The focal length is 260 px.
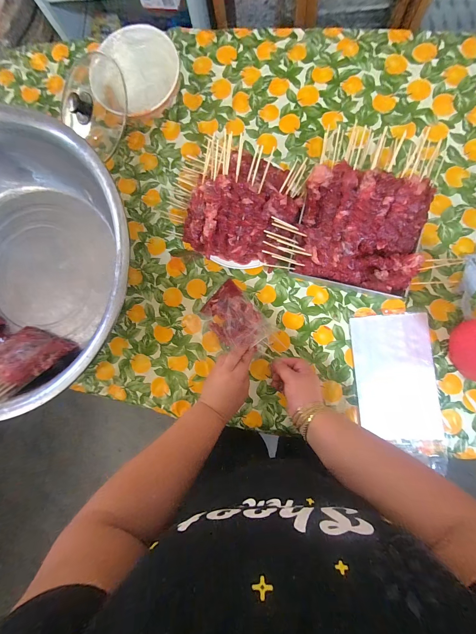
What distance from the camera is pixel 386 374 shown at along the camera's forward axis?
55.2cm

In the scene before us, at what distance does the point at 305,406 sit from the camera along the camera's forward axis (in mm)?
441

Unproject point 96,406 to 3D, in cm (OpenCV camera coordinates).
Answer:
(-66.6, 42.1, 123.7)

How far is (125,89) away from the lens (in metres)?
0.558

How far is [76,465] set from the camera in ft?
4.349

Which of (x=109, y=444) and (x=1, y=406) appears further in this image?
(x=109, y=444)

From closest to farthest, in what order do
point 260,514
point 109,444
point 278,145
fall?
point 260,514 < point 278,145 < point 109,444

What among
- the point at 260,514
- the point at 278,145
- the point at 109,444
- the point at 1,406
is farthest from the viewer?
the point at 109,444

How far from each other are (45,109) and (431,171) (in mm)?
909

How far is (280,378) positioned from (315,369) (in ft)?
0.337

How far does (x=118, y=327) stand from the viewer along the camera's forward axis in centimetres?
62.4

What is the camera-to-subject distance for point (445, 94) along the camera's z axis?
1.838ft

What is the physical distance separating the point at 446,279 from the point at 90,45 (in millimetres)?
1006

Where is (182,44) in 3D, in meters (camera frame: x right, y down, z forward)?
(-0.135, -0.659, 0.634)

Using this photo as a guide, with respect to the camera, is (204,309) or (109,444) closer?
(204,309)

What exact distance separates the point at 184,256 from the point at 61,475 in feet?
4.618

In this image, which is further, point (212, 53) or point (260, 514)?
point (212, 53)

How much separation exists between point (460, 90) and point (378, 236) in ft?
1.223

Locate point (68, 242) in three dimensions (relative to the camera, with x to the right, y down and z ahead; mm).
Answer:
(-415, -183, 645)

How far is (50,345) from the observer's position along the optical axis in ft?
1.971

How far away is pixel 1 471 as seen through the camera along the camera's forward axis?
1.276 meters

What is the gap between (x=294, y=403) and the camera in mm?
457

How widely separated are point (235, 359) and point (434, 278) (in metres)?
0.455
